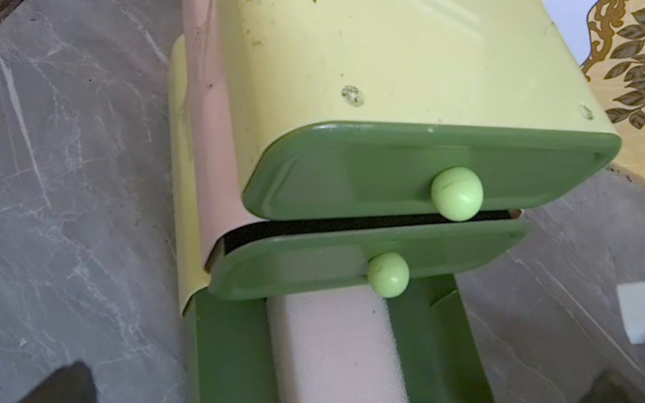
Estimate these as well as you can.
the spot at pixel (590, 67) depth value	57.0 cm
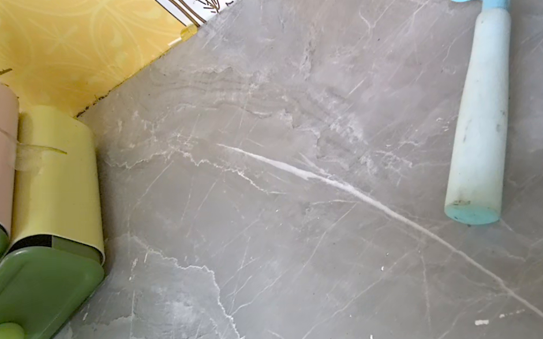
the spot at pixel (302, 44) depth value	34.4 cm
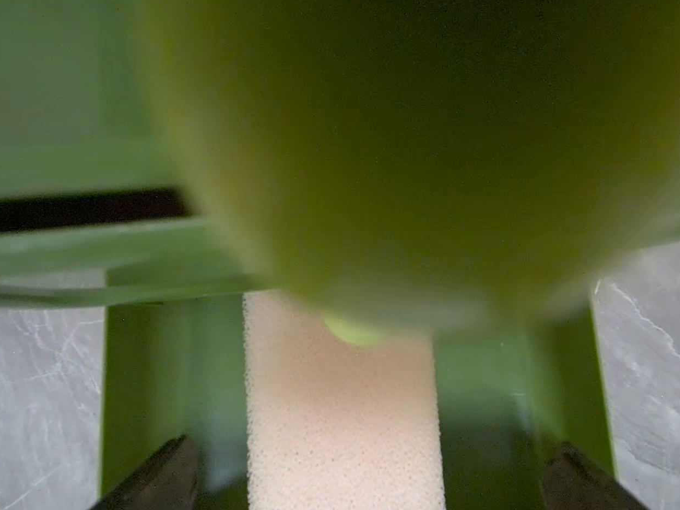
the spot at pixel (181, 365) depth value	18.5 cm
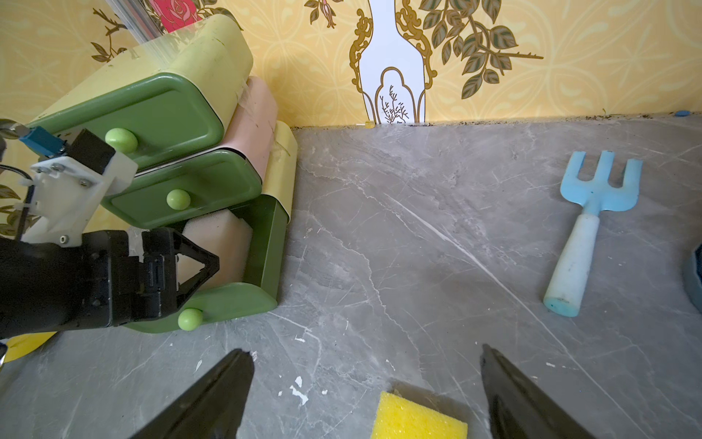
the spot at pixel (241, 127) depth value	31.3 cm
